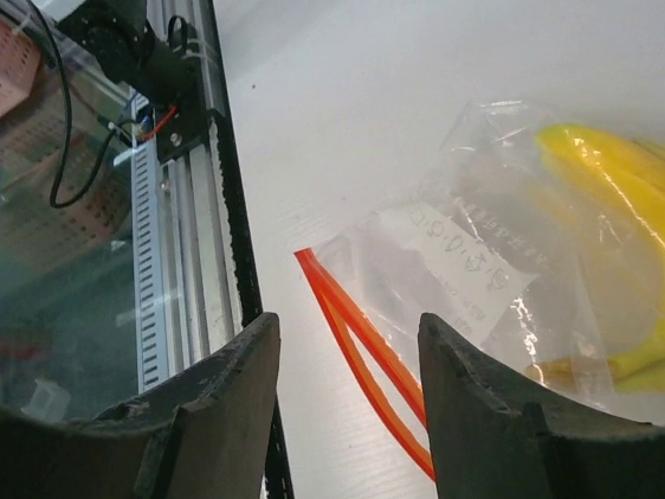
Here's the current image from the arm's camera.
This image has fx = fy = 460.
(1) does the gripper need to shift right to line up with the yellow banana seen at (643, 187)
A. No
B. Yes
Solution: B
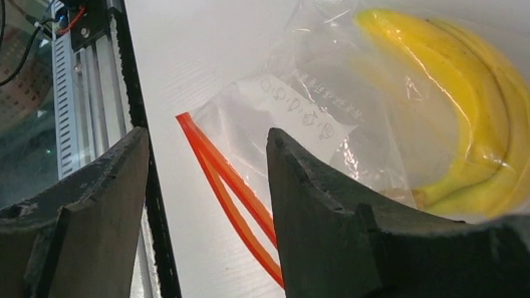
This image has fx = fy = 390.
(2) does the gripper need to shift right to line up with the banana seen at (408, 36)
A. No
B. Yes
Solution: B
